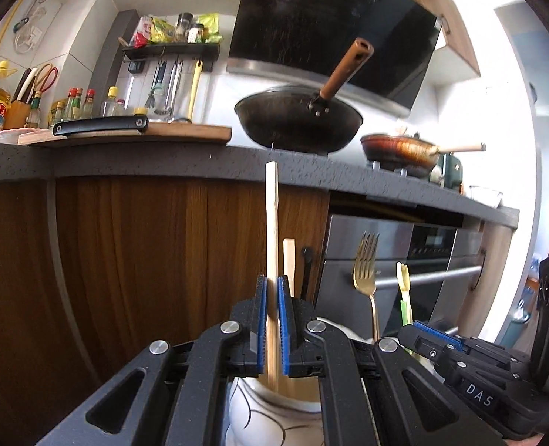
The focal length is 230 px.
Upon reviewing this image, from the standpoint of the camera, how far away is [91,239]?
27.7 cm

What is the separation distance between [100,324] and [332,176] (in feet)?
1.576

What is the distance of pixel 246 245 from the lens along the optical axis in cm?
33.8

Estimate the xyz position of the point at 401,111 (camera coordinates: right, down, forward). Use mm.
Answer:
(643, -566, 917)

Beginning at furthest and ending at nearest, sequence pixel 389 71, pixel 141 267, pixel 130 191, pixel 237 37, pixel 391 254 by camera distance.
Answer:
pixel 389 71 → pixel 237 37 → pixel 391 254 → pixel 141 267 → pixel 130 191

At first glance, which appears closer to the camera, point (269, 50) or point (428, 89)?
point (269, 50)

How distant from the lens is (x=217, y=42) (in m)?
0.632

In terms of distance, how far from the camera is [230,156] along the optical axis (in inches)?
11.08

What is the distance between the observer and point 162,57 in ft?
2.112

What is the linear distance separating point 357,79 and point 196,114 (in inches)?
27.38

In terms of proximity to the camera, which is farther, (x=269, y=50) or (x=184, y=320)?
(x=269, y=50)

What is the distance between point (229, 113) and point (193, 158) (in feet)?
2.138

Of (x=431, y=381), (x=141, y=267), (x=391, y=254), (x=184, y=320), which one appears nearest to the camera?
(x=431, y=381)

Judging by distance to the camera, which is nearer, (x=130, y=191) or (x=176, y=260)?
(x=130, y=191)

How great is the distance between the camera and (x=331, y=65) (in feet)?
2.486

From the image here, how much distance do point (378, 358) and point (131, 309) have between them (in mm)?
389

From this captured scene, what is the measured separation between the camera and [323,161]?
1.018ft

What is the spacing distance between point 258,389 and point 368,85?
110.3cm

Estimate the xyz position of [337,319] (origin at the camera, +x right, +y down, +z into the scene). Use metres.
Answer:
(0.124, 0.188, 0.407)

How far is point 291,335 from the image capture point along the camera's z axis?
0.076m

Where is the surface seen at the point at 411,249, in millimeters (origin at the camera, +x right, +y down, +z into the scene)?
(293, 55, 421)

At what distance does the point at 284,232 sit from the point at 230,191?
102 millimetres

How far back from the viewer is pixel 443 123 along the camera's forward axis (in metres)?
1.007
